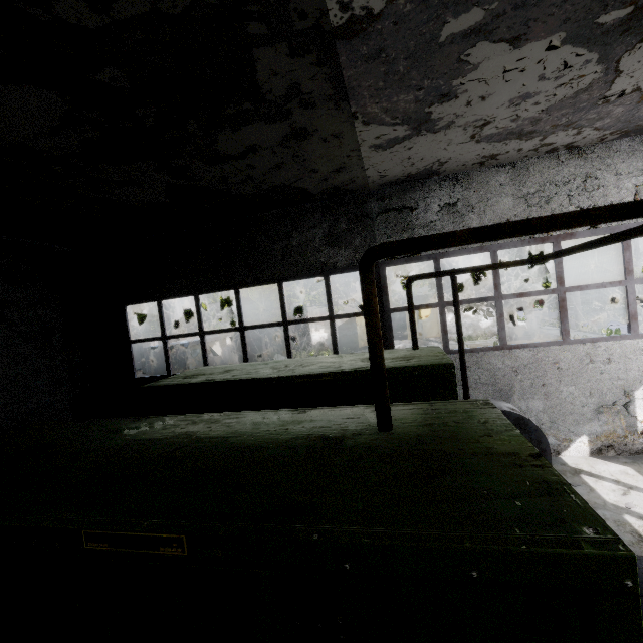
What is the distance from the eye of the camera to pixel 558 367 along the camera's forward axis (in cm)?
739

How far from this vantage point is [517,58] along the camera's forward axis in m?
4.05

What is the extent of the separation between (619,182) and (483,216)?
2.72 meters

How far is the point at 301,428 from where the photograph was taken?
3.02 metres

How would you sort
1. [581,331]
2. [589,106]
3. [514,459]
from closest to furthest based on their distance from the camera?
[514,459] < [589,106] < [581,331]

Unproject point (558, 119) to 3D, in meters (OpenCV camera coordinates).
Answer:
(4.18, -3.58, 5.68)

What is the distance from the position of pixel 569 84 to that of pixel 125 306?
11.5 meters

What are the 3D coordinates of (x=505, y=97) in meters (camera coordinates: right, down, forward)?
(2.78, -3.37, 4.85)

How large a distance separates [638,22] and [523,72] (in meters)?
1.12

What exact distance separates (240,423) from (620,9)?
6054 mm

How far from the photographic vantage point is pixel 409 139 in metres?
5.73

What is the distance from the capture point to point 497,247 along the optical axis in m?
7.55

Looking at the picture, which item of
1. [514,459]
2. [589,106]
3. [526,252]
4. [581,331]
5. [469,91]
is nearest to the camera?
[514,459]

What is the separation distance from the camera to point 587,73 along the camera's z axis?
452cm

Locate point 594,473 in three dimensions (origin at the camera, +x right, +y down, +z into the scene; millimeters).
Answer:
(5674, 3166, 6688)

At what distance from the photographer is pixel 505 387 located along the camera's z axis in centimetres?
766

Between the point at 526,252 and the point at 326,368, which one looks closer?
the point at 326,368

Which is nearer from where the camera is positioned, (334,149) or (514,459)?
(514,459)

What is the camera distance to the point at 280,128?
4.90 metres

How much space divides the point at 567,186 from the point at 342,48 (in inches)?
249

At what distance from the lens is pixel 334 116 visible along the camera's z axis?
15.6 ft

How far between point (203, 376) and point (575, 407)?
8364 millimetres

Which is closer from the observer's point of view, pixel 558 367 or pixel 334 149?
pixel 334 149
